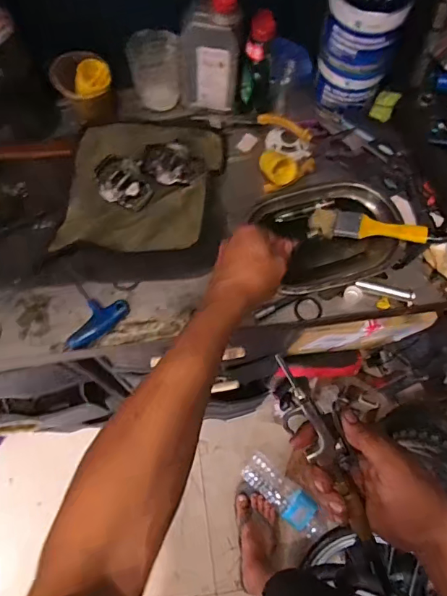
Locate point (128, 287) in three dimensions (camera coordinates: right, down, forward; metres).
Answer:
(-0.126, -0.014, 0.606)

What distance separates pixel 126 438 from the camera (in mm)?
329

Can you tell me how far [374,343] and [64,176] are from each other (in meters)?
0.791

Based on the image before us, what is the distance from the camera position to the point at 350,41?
584 millimetres

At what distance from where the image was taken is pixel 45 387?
86.1 centimetres

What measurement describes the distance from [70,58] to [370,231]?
1.497 feet

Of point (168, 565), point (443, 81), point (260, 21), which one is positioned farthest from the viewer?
point (168, 565)

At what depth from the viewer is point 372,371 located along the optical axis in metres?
1.394

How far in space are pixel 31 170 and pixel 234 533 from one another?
3.554 feet

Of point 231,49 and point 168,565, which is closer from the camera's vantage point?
point 231,49

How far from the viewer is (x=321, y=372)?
130.3 centimetres

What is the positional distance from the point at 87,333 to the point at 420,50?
1.915ft

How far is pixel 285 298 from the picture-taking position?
0.604 meters

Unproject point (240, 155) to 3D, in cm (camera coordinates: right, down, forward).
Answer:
(2.6, -21.6, 69.1)

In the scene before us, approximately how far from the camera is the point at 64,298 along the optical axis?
1.964 ft

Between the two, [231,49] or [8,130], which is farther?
[8,130]

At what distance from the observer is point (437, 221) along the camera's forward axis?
0.635 metres

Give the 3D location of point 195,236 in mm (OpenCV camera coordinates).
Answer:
(-39, -86, 634)

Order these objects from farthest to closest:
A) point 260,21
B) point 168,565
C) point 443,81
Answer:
point 168,565
point 443,81
point 260,21

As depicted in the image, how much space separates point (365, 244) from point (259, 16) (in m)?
0.322

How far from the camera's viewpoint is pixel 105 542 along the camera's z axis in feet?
0.958

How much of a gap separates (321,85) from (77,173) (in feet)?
1.247

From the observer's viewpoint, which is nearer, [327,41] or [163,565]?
[327,41]
